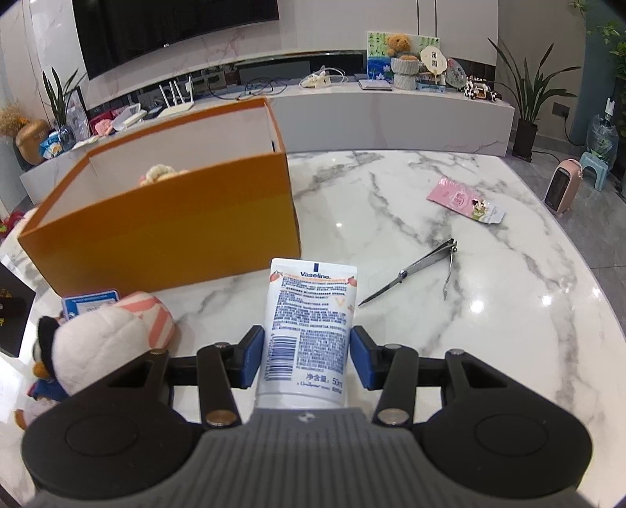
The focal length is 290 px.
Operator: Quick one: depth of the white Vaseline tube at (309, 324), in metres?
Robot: 0.133 metres
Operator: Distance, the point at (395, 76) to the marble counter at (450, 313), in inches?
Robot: 55.0 inches
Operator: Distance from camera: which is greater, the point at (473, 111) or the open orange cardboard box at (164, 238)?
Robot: the point at (473, 111)
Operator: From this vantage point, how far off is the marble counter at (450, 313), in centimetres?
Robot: 23.0 centimetres
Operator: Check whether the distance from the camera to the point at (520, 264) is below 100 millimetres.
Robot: no
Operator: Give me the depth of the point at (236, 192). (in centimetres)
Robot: 22.0 centimetres
